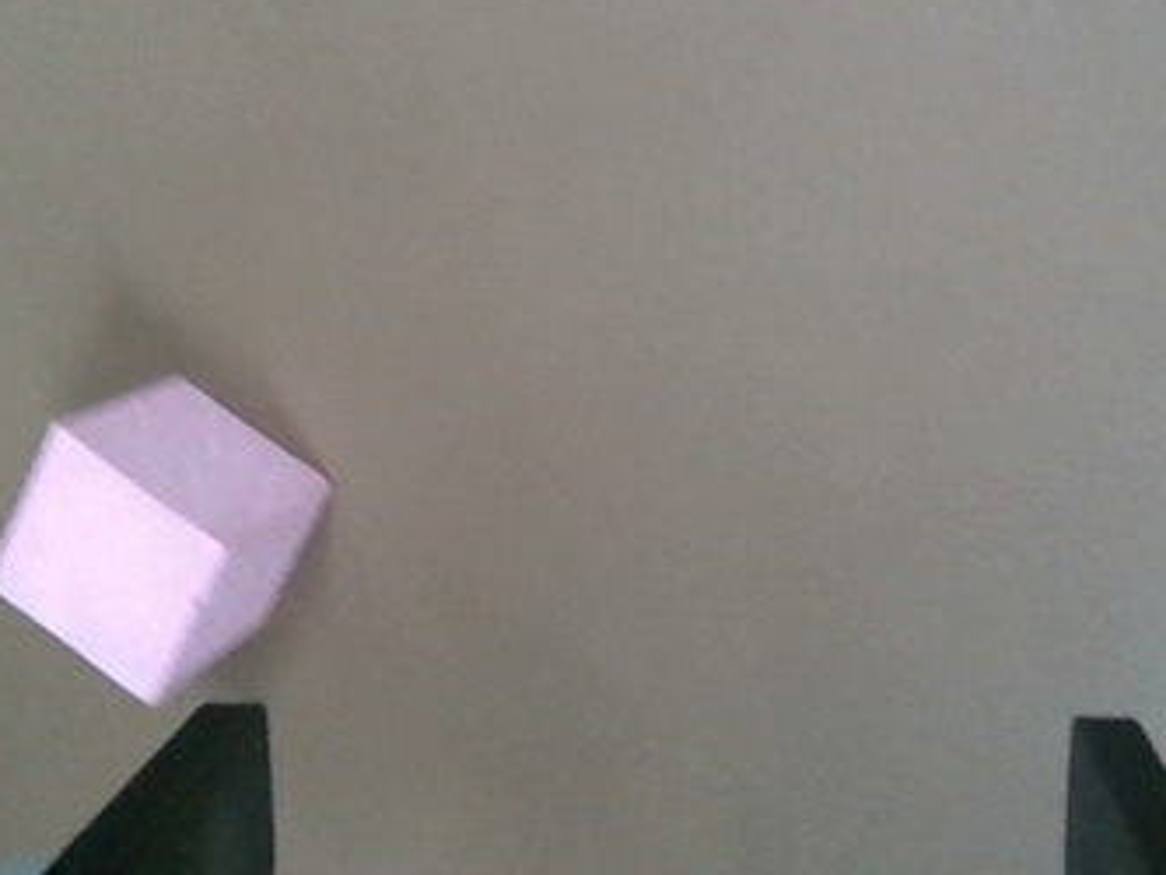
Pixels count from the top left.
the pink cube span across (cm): 8.6
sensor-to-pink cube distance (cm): 38.5
